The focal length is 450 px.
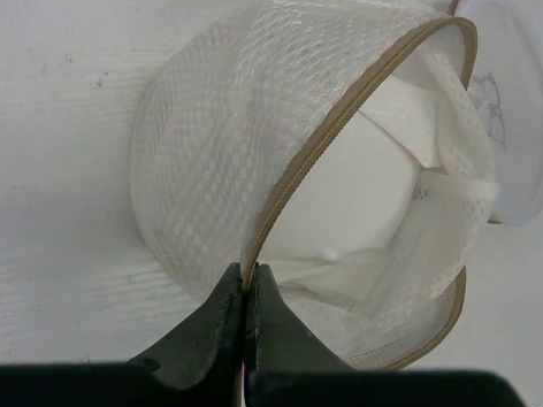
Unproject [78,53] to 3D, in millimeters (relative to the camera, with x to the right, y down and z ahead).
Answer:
(-96, -75, 222)

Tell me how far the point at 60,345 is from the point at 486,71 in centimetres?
32.8

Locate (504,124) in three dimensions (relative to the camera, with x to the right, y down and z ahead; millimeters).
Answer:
(177, -60, 334)

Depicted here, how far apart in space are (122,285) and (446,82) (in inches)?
7.39

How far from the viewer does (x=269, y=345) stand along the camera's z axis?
0.083 meters

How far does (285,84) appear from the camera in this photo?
13.0 centimetres

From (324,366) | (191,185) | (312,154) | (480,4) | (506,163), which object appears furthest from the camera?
(506,163)

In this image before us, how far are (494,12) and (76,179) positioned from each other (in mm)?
306

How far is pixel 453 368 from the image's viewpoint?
35.6 centimetres

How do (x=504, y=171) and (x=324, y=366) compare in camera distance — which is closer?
(x=324, y=366)

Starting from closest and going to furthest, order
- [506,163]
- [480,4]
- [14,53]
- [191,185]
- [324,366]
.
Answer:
[324,366], [191,185], [14,53], [480,4], [506,163]

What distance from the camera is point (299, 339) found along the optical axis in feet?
0.281

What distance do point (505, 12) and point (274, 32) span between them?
0.268 m

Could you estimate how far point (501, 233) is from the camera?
0.345 meters

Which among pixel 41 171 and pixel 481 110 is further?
pixel 481 110

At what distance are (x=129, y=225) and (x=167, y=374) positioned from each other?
18.3cm

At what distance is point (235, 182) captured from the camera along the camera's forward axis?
0.135 meters

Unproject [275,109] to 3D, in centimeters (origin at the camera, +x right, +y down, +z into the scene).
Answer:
(0.1, -2.7, 12.9)

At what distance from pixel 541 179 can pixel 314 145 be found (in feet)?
1.037

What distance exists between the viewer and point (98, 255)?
235 mm

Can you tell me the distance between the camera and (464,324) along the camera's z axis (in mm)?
339

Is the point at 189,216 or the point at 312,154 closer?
the point at 312,154

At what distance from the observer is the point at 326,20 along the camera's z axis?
0.441ft
